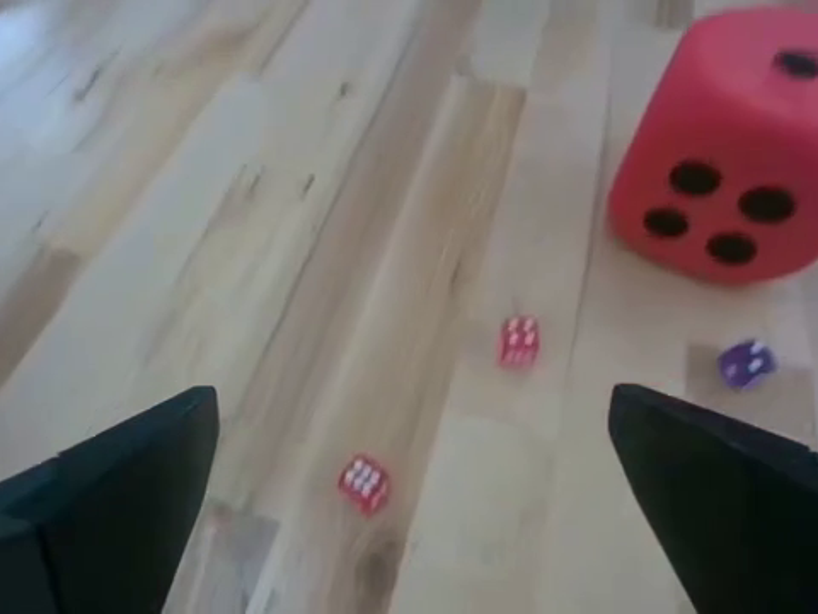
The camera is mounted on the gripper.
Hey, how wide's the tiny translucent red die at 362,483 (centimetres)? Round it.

2 cm

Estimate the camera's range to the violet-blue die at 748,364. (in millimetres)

208 mm

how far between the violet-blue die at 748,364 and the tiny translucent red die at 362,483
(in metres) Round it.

0.15 m

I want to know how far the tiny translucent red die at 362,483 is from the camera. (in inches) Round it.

7 in

